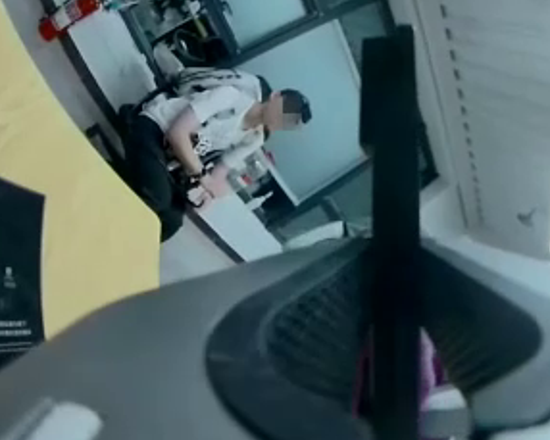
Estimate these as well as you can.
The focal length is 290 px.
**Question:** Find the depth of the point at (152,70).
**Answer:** about 1.96 m

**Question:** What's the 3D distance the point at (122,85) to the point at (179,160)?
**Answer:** about 1.02 m

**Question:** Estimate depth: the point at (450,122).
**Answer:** about 2.55 m

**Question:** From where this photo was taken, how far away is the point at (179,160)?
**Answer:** about 1.34 m

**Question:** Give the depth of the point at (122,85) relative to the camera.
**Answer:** about 1.87 m

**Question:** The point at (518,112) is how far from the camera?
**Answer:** about 1.70 m

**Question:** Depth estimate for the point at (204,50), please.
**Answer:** about 2.07 m

